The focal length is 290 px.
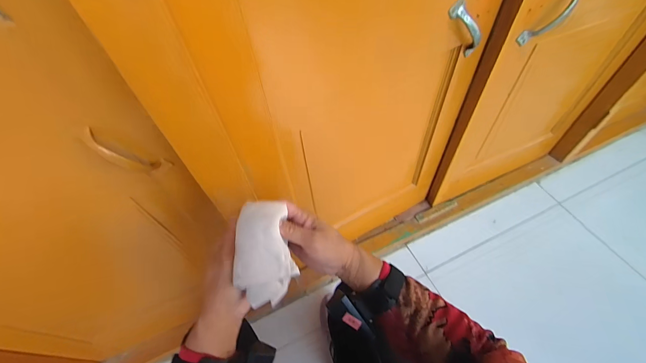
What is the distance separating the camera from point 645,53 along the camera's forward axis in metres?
0.874

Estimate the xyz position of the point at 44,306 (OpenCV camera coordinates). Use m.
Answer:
(-0.712, 0.321, 0.748)

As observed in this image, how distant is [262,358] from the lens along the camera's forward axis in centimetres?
34.1

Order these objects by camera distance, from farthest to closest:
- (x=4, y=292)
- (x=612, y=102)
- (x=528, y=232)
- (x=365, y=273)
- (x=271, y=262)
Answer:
(x=528, y=232)
(x=612, y=102)
(x=4, y=292)
(x=365, y=273)
(x=271, y=262)

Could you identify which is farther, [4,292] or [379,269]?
[4,292]

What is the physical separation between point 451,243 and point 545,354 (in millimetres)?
940

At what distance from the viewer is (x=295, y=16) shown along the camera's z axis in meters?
0.686

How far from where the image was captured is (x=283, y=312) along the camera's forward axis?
3.226 feet

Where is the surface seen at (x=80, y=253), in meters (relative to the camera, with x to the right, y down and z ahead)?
(-0.674, 0.201, 0.813)

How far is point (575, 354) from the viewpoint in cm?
134.4

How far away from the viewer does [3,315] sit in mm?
674

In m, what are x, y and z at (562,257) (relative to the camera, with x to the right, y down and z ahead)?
(1.017, 0.325, 1.245)

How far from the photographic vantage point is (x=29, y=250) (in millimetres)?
715

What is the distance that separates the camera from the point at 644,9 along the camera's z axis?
775mm

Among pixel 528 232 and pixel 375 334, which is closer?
pixel 375 334

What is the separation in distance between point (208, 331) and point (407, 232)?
88.7cm

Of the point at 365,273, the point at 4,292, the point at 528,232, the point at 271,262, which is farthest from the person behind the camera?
the point at 528,232

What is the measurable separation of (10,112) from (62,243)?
1.139 feet

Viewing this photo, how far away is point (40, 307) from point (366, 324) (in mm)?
860

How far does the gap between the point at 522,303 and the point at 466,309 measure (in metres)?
0.307

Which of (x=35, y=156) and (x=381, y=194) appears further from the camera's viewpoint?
(x=381, y=194)

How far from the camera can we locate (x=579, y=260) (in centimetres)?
119.0

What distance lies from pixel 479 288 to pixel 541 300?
0.270 meters
